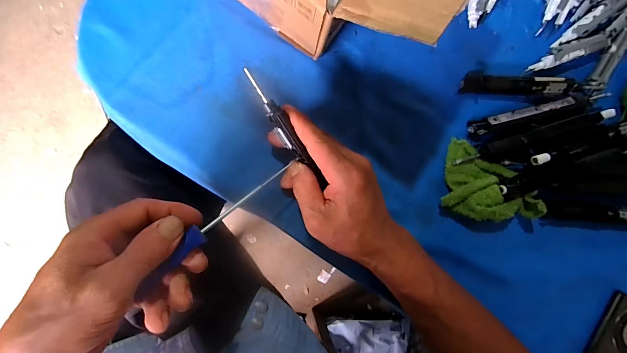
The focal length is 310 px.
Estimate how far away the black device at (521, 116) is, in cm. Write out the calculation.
Edge pixels: (467, 134), (588, 102)
Actual size ≈ 13.9 cm
Size in pixels = √((588 − 467)² + (134 − 102)²) = 125 px
Depth = focal length × actual size / size in pixels = 310 × 13.9 / 125 = 34.5 cm
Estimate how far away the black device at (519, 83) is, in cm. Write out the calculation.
Edge pixels: (460, 83), (581, 86)
Actual size ≈ 13.5 cm
Size in pixels = √((581 − 460)² + (86 − 83)²) = 121 px
Depth = focal length × actual size / size in pixels = 310 × 13.5 / 121 = 34.6 cm
